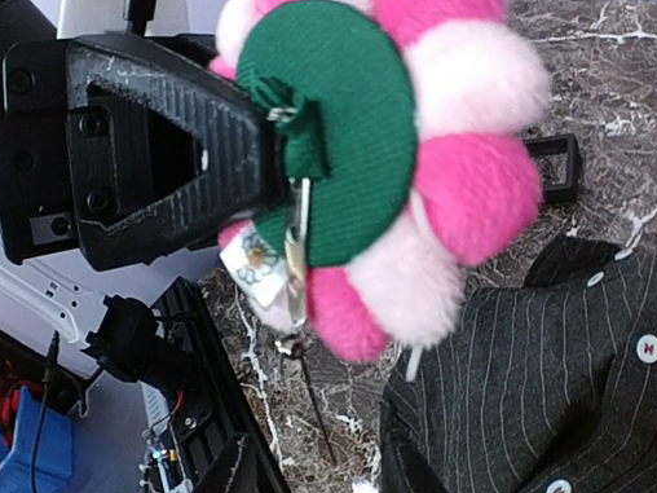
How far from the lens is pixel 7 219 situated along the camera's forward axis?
108 millimetres

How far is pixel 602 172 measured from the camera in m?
0.34

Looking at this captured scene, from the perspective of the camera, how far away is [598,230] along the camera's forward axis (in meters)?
0.32

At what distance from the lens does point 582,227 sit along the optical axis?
1.091 ft

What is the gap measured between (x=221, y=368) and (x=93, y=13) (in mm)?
469

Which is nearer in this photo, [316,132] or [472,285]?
[316,132]

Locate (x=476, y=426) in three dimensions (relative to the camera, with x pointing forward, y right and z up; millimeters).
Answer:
(194, 71, -87)

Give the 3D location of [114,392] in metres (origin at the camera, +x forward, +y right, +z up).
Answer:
(0.632, -0.343, -0.239)

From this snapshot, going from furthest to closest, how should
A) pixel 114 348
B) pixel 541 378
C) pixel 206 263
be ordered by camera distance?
pixel 206 263, pixel 114 348, pixel 541 378

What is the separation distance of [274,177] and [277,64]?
0.059 feet

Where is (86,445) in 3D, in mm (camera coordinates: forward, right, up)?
(596, -390, -328)

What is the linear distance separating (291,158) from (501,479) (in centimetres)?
17.6

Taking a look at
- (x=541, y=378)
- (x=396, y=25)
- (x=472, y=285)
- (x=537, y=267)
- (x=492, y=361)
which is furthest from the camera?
(x=472, y=285)

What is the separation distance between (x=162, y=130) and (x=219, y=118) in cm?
4.8

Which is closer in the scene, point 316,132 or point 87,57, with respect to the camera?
point 316,132

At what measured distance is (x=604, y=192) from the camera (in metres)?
0.33

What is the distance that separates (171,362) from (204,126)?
485 mm

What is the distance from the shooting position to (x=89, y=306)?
0.43 m

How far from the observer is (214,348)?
0.56 m

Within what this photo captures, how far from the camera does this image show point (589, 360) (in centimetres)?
15.8

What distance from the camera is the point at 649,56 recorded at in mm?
368

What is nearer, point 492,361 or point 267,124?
point 267,124

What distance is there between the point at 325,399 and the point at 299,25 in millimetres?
382
